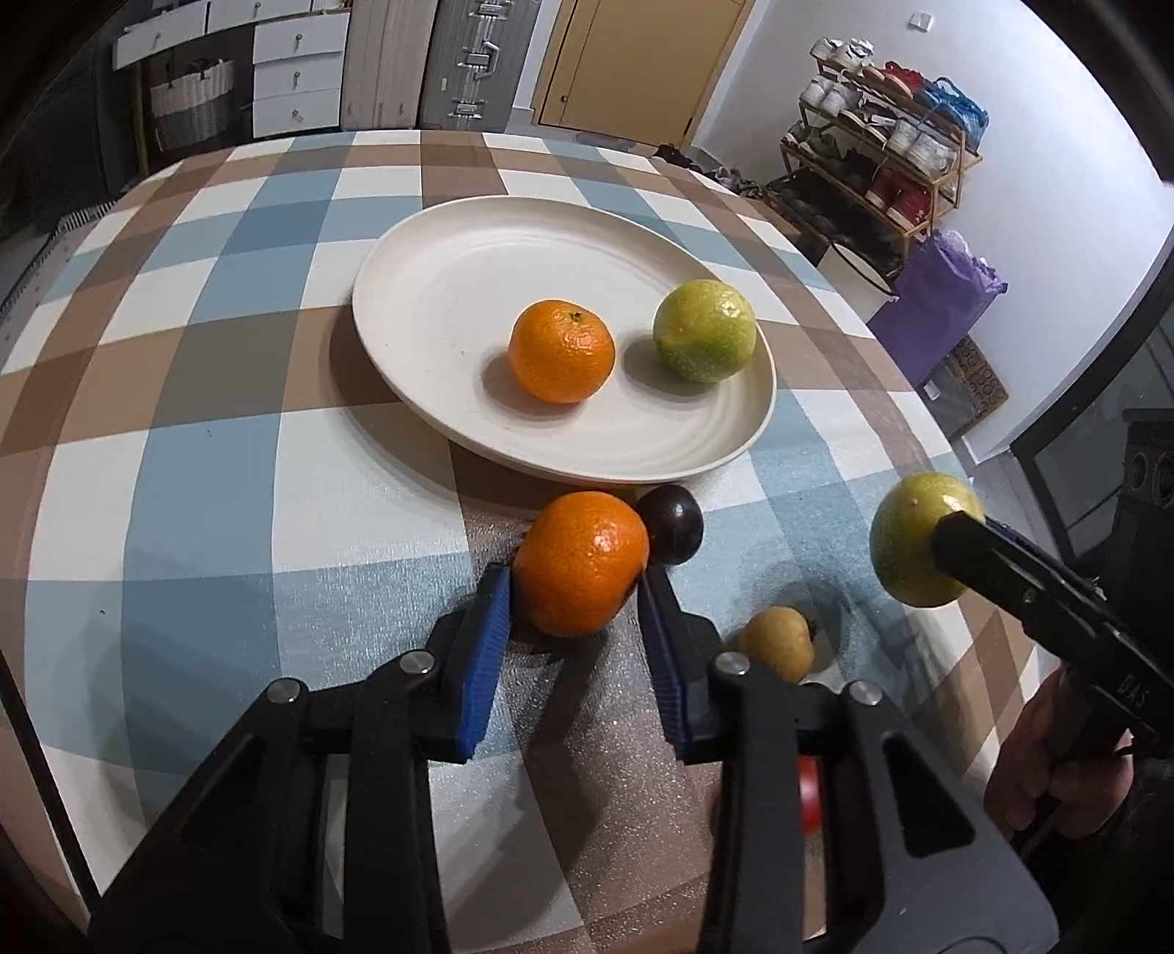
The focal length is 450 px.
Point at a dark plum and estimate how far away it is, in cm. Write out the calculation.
Pixel: (670, 523)
Opposite edges: (662, 485), (682, 563)
Apparent size = √((682 - 662)² + (563 - 485)²) = 81 px
Physical size ≈ 2.7 cm
Depth = focal length × physical size / apparent size = 450 × 2.7 / 81 = 15.0 cm
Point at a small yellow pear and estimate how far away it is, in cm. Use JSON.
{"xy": [778, 643], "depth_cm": 12.7}
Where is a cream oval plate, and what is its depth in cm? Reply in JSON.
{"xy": [441, 294], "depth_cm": 19.7}
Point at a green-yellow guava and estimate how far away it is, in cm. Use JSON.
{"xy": [705, 331], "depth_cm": 17.9}
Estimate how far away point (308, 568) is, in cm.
12.1
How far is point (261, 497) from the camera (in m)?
0.13
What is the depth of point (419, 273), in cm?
19.5
